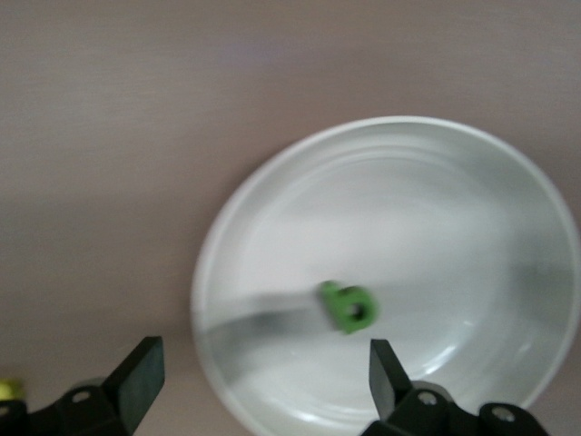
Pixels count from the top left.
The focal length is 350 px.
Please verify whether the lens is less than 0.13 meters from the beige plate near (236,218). no
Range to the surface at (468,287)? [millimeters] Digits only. 203
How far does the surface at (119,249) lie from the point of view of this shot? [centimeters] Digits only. 19.8
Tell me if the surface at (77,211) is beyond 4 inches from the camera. yes
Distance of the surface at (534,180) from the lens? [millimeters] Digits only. 172
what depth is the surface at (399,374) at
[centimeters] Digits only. 11.8
